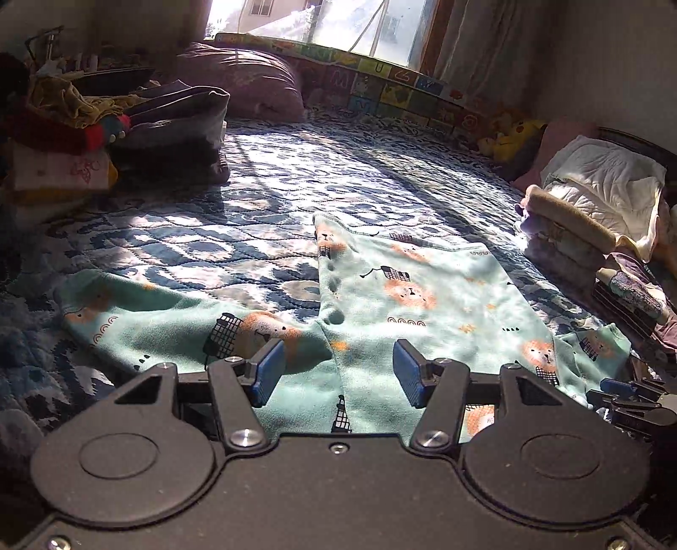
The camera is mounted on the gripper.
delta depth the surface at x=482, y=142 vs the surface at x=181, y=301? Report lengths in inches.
59.8 inches

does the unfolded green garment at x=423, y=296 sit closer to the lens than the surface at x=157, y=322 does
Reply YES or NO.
NO

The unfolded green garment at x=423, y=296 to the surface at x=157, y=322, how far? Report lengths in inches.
11.8 inches

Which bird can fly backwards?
A hummingbird can fly backwards.

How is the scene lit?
Bright sunlight comes in from the window, leaving strong shadows and darker corners.

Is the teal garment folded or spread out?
Spread out on the bed

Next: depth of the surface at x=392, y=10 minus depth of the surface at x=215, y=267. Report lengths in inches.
40.1 inches

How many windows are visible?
There is one window visible.

